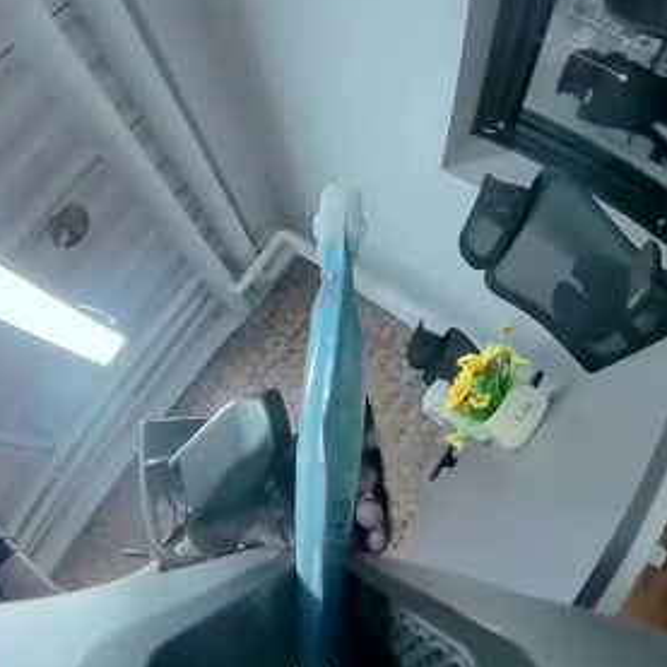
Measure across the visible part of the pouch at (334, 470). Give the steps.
Physical size ≈ 1.5 cm
Edge pixels: (297, 468), (360, 472)
Size in the image = √((360 - 297)² + (472 - 468)²) = 63 px
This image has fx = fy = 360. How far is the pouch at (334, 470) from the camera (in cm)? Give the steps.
Distance = focal length × physical size / size in the image = 360 × 1.5 / 63 = 8.6 cm
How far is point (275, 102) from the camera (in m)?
1.55
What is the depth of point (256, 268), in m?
2.20
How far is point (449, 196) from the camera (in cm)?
139.3
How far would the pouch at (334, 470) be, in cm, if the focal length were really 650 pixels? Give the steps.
Distance = focal length × physical size / size in the image = 650 × 1.5 / 63 = 15.5 cm
